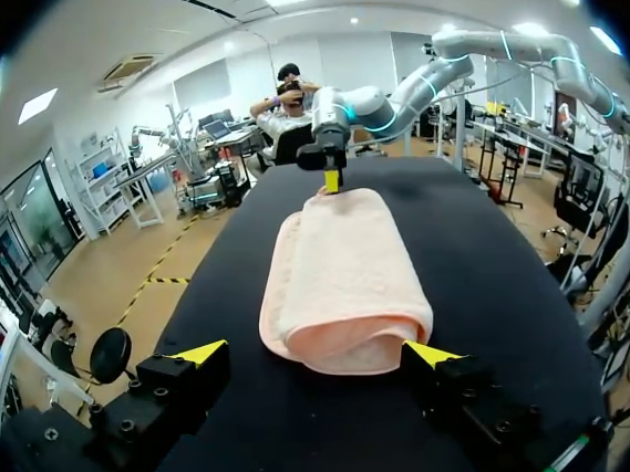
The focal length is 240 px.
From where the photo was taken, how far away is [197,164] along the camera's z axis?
2407 millimetres

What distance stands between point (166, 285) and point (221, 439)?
1.711 meters

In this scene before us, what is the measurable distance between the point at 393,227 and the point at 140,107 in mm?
4853

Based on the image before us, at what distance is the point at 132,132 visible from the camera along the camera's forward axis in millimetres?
1632

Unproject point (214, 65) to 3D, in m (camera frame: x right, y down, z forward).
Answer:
(-1.861, -3.290, 3.272)

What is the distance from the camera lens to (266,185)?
0.721 metres

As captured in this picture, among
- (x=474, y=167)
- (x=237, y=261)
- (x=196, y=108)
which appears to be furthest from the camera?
(x=196, y=108)

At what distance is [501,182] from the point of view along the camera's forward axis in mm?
1728

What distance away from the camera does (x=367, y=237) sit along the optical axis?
0.366 metres

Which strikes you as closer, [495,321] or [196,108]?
[495,321]

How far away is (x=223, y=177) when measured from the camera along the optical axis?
2351mm

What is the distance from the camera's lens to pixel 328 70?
3.411 meters

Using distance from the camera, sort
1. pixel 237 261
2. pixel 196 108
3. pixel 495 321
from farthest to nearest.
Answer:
pixel 196 108 > pixel 237 261 > pixel 495 321

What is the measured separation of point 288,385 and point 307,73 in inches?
176.47

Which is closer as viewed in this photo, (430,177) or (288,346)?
(288,346)

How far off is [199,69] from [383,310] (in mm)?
5052

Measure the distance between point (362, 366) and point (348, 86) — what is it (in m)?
4.420

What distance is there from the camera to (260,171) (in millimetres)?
2150

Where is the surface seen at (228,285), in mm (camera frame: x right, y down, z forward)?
(-145, 82, 370)

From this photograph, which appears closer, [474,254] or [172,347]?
[172,347]

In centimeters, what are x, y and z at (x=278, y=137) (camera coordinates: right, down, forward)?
(-25.7, -71.0, 156.5)

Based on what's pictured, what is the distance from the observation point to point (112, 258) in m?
2.034

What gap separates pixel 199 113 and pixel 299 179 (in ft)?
14.655
